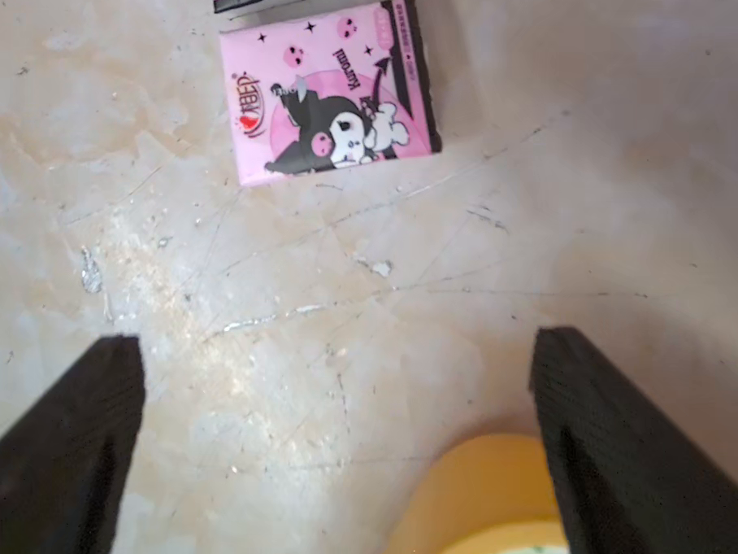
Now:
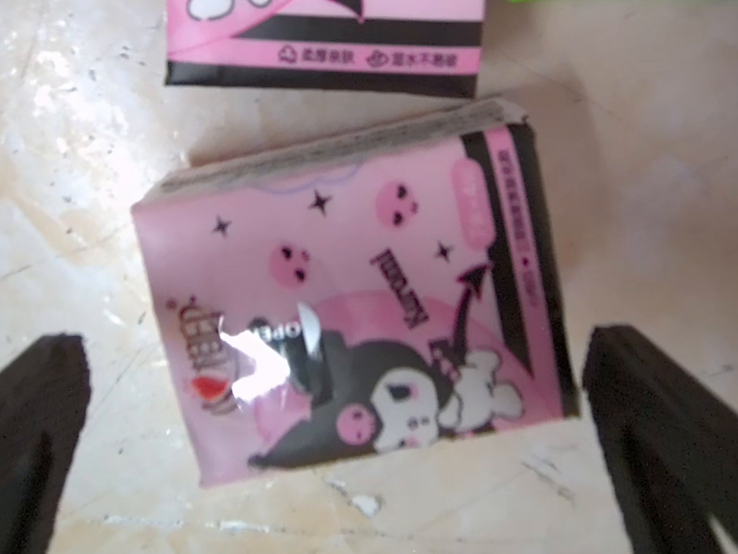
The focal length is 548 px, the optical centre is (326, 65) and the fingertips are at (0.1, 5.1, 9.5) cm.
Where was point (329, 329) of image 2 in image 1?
[310, 89]
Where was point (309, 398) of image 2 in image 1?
[298, 128]
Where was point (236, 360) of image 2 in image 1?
[263, 107]
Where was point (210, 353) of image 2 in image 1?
[250, 103]
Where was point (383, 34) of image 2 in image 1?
out of view
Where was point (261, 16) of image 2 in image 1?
out of view
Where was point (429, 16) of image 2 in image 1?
out of view
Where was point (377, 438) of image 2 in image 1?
[332, 153]
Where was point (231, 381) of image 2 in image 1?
[259, 118]
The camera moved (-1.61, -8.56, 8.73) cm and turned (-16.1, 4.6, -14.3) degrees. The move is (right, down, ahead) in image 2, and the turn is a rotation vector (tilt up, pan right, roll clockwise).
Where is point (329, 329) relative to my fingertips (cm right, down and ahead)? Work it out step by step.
Same point in image 1: (310, 89)
Lens distortion: small
Corrected for the turn = (310, 89) rotated by (16.1, -4.6, 14.3) degrees = (279, -77)
Shift in y = -77 − 329 = -406 px
Pixels from centre = -77 − 65 = -142 px
Depth = (focal length × move down − pixels from centre × move ahead) ÷ shift = (548 × (-8.56) − (-142) × 8.73) ÷ (-406) = (-4690.88 − (-1239.66)) ÷ (-406) = -3451.22 ÷ (-406) = 8.5 cm
Right of the camera ≈ 0.0 cm
Down from the camera ≈ 3.8 cm
Offset = (right, down, depth) − fingertips = (0.0, 3.8, 8.5) − (0.1, 5.1, 9.5) = (-0.1, -1.3, -1.0) cm
Between the fingers? maybe
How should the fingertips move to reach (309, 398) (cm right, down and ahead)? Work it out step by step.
Same point in image 1: (298, 128)
Lens distortion: small
Corrected for the turn = (298, 128) rotated by (16.1, -4.6, 14.3) degrees = (258, -40)
Shift in y = -40 − 398 = -438 px
Pixels from centre = -40 − 65 = -105 px
Depth = (focal length × move down − pixels from centre × move ahead) ÷ shift = (548 × (-8.56) − (-105) × 8.73) ÷ (-438) = (-4690.88 − (-916.65)) ÷ (-438) = -3774.23 ÷ (-438) = 8.6 cm
Right of the camera ≈ -0.3 cm
Down from the camera ≈ 4.9 cm
Offset = (right, down, depth) − fingertips = (-0.3, 4.9, 8.6) − (0.1, 5.1, 9.5) = (-0.4, -0.2, -0.9) cm
Between the fingers? yes
